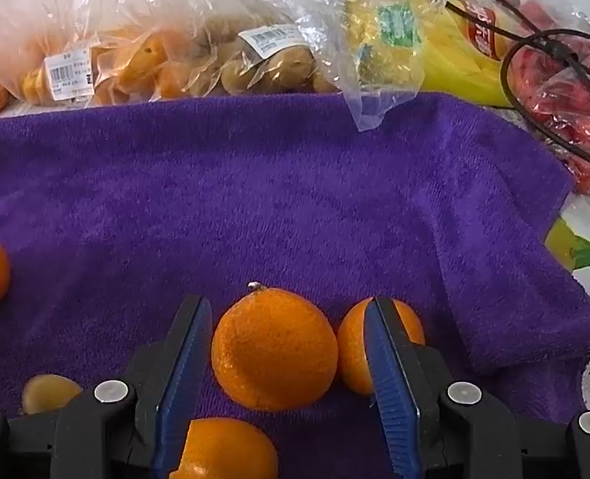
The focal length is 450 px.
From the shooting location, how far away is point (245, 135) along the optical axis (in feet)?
0.796

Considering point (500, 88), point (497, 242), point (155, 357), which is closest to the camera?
point (155, 357)

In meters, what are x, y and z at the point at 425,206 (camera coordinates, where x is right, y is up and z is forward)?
(0.063, 0.015, 0.210)

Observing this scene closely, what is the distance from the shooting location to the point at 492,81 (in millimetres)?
249

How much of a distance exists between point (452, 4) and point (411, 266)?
0.219m

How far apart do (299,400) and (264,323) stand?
2.8 centimetres

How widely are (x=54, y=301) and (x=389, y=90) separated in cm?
19.8

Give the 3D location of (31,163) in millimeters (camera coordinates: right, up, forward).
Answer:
(-173, 46, 256)

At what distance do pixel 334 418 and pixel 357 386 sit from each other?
17 millimetres

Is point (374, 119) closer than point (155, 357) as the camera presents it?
No

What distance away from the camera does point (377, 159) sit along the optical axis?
0.768 ft

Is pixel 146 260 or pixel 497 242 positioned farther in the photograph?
pixel 146 260

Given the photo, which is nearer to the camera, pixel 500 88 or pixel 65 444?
pixel 65 444

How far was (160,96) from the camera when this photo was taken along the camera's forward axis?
290 millimetres

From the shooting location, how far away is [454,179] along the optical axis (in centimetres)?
19.8

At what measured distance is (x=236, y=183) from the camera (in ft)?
0.778

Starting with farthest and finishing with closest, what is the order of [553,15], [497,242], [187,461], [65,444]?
[553,15] → [497,242] → [187,461] → [65,444]

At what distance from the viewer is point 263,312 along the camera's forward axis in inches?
5.54

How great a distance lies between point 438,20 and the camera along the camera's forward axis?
265 millimetres

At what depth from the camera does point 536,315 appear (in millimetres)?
133

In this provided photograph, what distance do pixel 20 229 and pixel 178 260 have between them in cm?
10.6

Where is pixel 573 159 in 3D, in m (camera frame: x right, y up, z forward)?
(0.155, 0.041, 0.212)

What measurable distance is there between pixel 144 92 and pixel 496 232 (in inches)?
9.59
